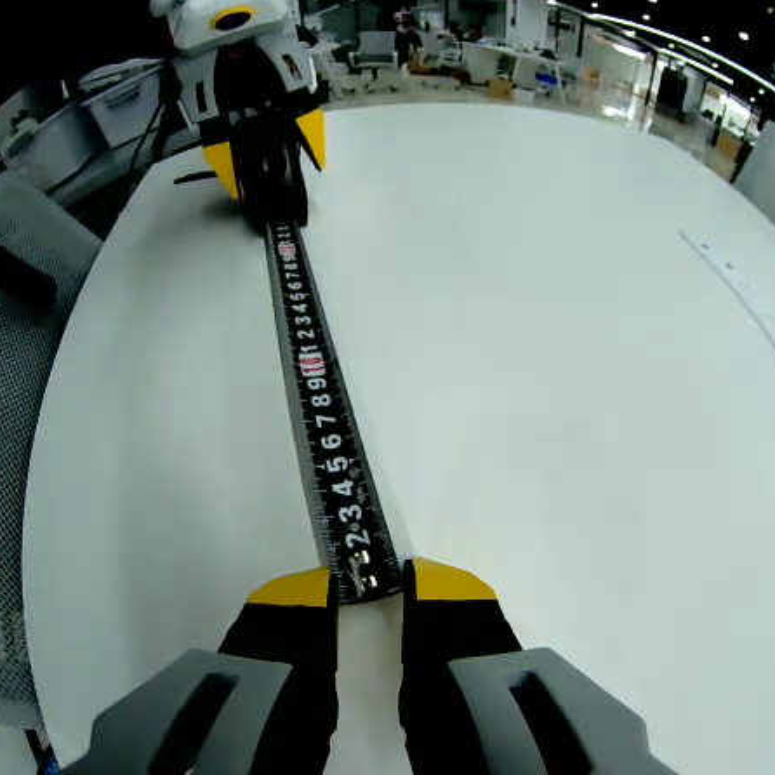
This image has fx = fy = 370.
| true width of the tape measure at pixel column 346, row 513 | 0.026 m. |
